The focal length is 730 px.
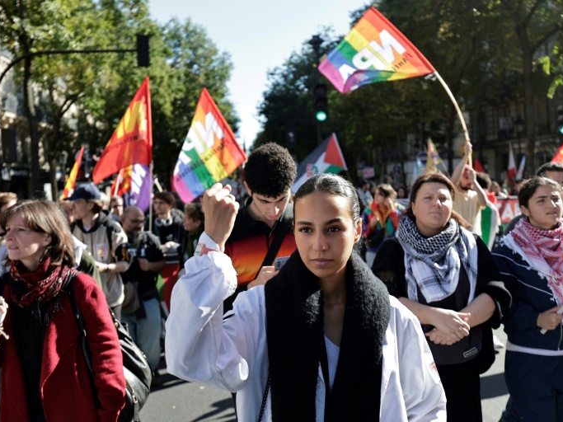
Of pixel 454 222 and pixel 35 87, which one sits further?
pixel 35 87

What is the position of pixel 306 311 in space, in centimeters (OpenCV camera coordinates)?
(7, 30, 218)

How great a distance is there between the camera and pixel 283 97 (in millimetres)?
53411

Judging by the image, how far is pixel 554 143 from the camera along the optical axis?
159 feet

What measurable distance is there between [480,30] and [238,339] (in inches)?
895

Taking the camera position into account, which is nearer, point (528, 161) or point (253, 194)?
point (253, 194)

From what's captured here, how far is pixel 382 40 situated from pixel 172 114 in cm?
3641

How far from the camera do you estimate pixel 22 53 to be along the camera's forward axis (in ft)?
74.4

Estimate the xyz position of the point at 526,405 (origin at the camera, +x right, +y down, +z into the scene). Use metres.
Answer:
(1.38, 1.10, 4.09)

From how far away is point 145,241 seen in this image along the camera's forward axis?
738 cm

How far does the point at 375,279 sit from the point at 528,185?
2.32m

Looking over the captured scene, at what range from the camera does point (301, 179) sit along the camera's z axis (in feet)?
32.1

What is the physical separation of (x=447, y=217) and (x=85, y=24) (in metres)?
21.2

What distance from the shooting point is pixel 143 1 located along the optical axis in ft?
81.9

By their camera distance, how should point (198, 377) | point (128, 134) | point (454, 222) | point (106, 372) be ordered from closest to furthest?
point (198, 377), point (106, 372), point (454, 222), point (128, 134)

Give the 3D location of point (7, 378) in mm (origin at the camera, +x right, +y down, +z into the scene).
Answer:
(-1221, 747, 3262)

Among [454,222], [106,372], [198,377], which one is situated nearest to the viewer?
[198,377]

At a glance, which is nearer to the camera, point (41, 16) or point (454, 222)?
point (454, 222)

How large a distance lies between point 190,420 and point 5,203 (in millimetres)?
2498

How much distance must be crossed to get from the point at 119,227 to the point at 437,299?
3.74 meters

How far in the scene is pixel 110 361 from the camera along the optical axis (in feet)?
10.8

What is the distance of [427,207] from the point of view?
12.9 feet

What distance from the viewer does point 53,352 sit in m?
3.20
